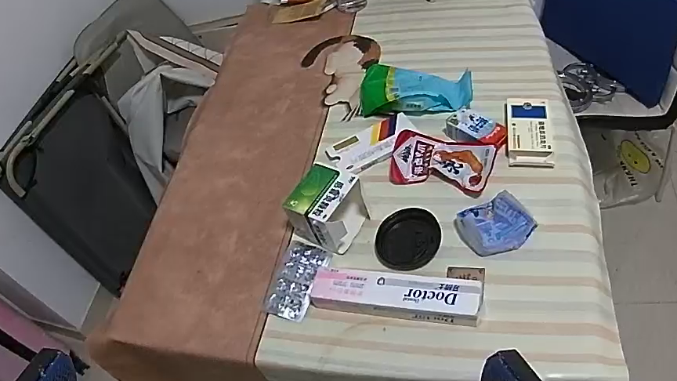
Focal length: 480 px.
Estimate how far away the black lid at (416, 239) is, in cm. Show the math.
Physical span: about 8.9 cm
Edges: (374, 239), (441, 239)
Span in the image = 441 - 374 = 67 px
Distance = focal length * physical span / span in the image = 480 * 8.9 / 67 = 63.8 cm
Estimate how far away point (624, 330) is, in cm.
104.0
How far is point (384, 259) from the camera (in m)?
0.612
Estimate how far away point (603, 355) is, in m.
0.441
